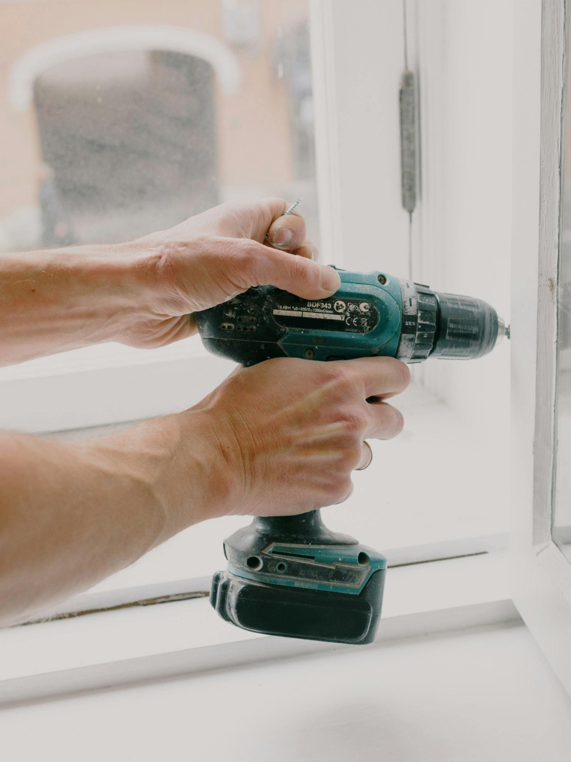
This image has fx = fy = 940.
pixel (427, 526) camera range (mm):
652
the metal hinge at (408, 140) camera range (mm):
716
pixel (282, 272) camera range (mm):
493
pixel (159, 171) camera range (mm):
721
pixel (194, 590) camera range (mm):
616
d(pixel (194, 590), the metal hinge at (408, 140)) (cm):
36.8
